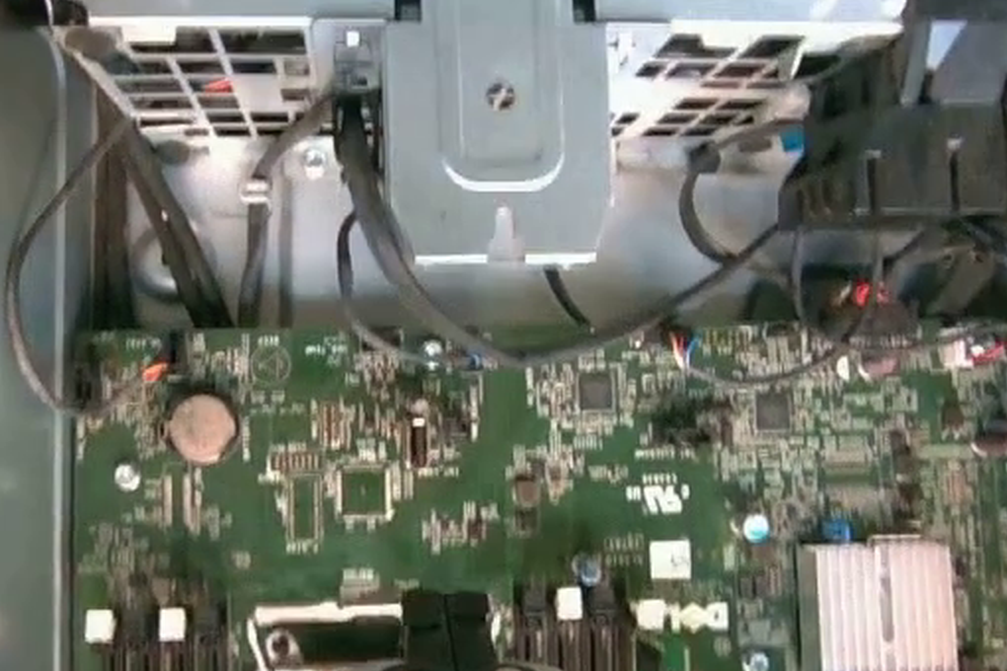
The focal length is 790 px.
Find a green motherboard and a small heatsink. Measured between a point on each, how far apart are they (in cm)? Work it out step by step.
Green motherboard: at (796, 551), depth ≈ 24.8 cm
Small heatsink: at (875, 600), depth ≈ 23.8 cm
Gap across the image ≈ 2.3 cm
Depth gap = 24.8 - 23.8 = 1.0 cm
Straight-line distance = √(gap across the image² + depth gap²) = √(2.3² + 1.0²) = 2.5 cm
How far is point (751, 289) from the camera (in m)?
0.27
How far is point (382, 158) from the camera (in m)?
0.18
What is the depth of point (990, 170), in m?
0.18
